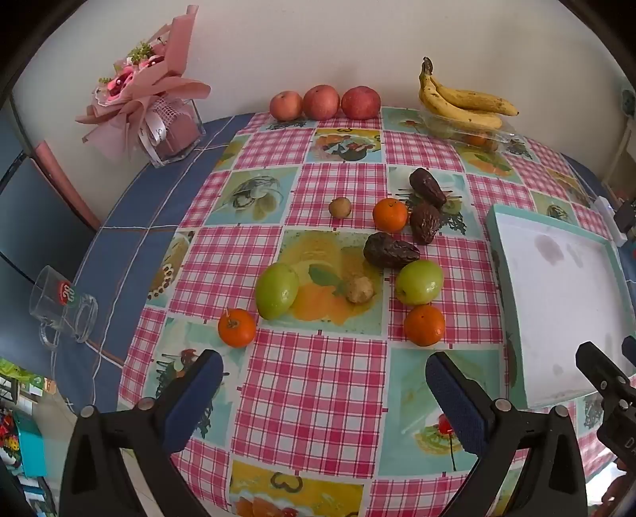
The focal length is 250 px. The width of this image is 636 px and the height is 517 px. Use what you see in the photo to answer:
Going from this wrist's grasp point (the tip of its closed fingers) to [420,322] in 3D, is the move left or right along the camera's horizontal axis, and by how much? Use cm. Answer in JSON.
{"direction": "right", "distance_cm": 8.0}

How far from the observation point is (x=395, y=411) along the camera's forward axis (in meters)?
0.175

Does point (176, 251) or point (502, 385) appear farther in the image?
point (176, 251)

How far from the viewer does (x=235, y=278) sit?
256 mm

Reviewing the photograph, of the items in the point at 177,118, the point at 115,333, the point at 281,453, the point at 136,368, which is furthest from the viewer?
the point at 177,118

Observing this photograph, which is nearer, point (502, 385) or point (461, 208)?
point (502, 385)

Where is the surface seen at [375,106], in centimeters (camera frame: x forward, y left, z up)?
(37.5, -10.3, 33.2)

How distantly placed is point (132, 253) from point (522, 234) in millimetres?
575

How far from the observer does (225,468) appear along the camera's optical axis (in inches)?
6.18

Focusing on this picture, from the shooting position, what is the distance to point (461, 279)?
0.741 feet

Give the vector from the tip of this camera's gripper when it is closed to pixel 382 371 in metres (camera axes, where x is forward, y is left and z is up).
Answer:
(0.063, -0.052, -0.043)

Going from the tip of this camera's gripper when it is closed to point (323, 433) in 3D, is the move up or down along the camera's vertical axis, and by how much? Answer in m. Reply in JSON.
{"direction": "down", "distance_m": 0.090}

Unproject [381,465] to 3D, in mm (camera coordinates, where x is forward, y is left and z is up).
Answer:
(151, -48, -150)

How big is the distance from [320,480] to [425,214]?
27.0 cm

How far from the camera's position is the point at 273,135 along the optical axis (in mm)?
392

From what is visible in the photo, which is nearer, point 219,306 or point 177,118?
point 219,306

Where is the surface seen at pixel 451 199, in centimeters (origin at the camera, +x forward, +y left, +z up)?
(27.9, -17.2, 10.7)

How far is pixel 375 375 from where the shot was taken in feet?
0.633

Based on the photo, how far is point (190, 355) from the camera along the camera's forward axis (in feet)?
0.712

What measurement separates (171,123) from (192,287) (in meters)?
0.364

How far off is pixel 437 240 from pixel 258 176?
0.267 meters

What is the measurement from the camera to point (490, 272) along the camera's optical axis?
0.225 meters

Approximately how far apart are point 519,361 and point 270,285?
0.762 feet

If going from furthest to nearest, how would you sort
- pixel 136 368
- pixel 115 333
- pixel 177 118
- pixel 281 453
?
pixel 177 118, pixel 115 333, pixel 136 368, pixel 281 453

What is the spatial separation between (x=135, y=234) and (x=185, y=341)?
248 millimetres

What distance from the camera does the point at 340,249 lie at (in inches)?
10.17

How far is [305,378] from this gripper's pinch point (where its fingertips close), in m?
0.086
